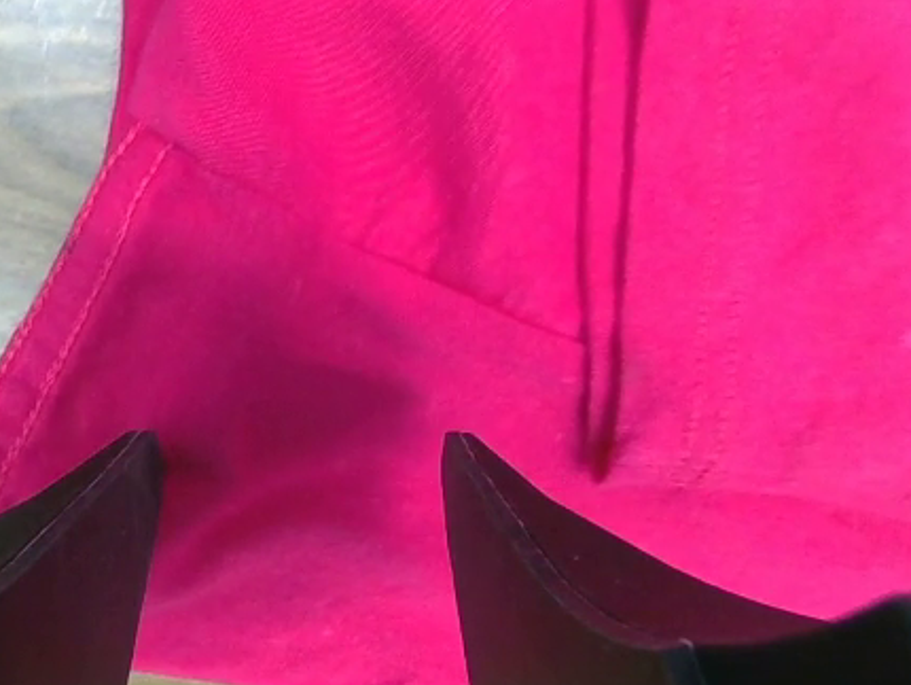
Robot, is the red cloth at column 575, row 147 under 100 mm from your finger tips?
yes
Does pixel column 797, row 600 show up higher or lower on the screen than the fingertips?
lower
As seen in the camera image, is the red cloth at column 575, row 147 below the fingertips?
no
